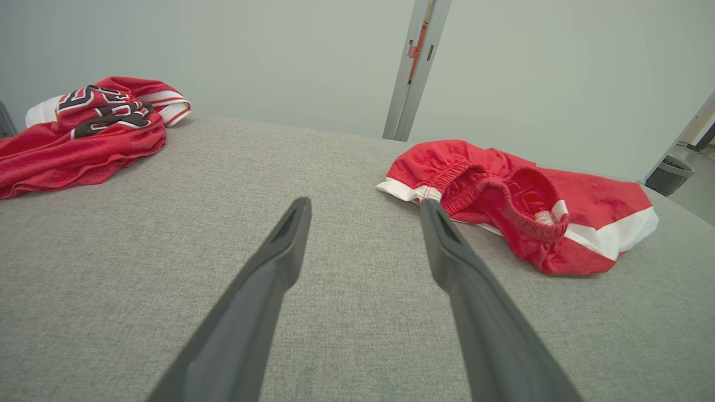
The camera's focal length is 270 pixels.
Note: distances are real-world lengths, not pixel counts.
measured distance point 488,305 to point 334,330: 6 inches
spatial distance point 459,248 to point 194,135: 15 inches
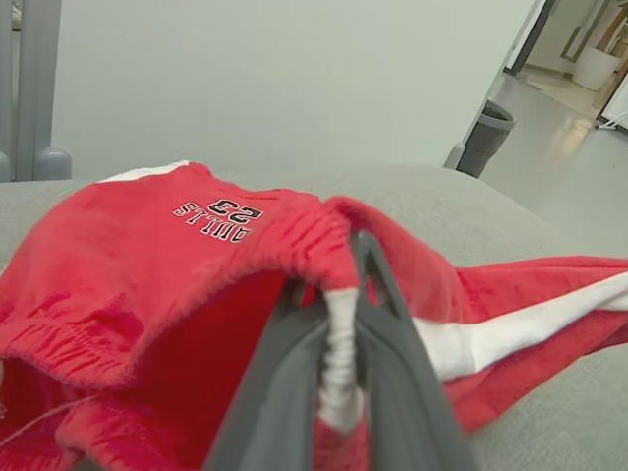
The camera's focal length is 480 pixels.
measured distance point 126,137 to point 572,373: 24 inches
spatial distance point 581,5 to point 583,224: 115 inches
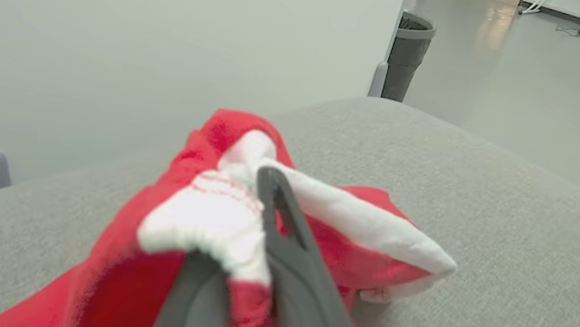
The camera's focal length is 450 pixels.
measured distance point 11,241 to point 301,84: 31 inches
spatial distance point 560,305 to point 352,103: 14 inches
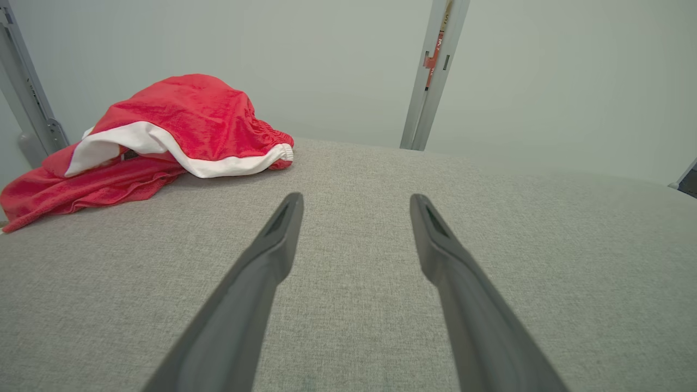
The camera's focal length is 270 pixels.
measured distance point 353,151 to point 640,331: 15 inches
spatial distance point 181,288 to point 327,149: 11 inches
